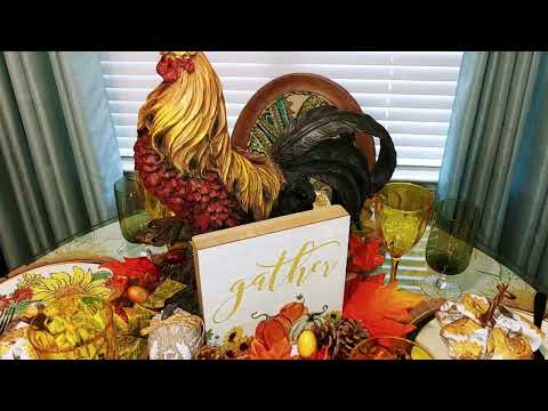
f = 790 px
Depth-wise, the green glass tumbler at pixel column 130, row 207 or the ceramic rooster figurine: which comes first? Reply in plain English. Answer: It looks like the ceramic rooster figurine is nearer.
What is the direct line distance between the green glass tumbler at pixel column 130, row 207 and the ceramic rooster figurine at pixel column 238, row 175? Reply in plain English. Answer: Roughly 11.9in.
How far away from the viewer does the pine cone at pixel column 349, row 336 sit? Reply in plain English. Answer: Somewhere near 44.1in.
Is the clear wine glass at pixel column 449, row 246 out past 21in from the camera? Yes or no? Answer: Yes.
Camera-to-spot at pixel column 284, row 230 range? Reply in plain English. Answer: I'd estimate 41.0in.
What's the distance from my viewpoint to the spot at pixel column 198, row 191? Reply in plain English. Answer: Estimated at 42.9in.
Where along the depth axis is the spot at pixel column 321, row 125, counting from the camera? Reply in plain English. Answer: It's 45.7in away.
Compute the norm of the vector from the clear wine glass at pixel column 449, row 246 to the pine cone at pixel column 349, row 336. Reply in plain English. Answer: It comes to 9.9in.
